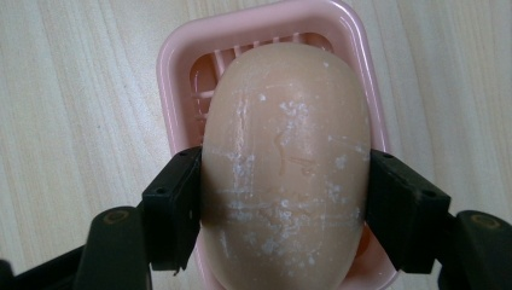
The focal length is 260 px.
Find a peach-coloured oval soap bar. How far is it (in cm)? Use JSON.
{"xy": [285, 168], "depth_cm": 7.2}
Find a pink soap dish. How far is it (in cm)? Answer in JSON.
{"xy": [319, 23], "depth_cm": 9.9}
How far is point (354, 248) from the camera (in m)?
0.081
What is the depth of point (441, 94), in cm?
13.1
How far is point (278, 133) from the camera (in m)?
0.072
